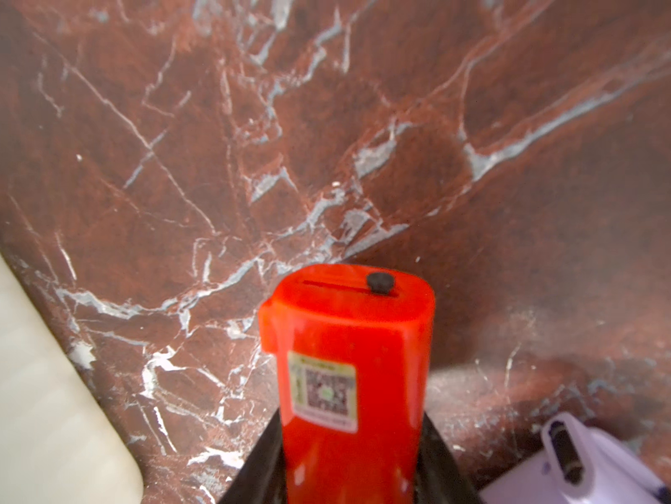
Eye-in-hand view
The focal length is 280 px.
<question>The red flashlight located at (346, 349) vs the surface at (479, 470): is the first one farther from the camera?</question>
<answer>no</answer>
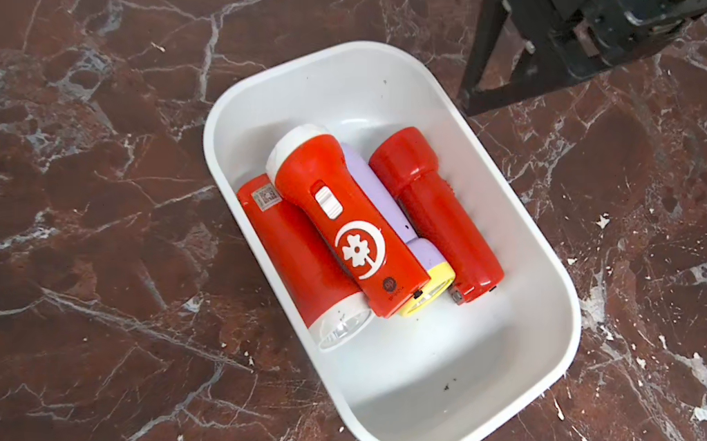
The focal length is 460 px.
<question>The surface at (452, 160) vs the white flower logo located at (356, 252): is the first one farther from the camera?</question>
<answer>yes</answer>
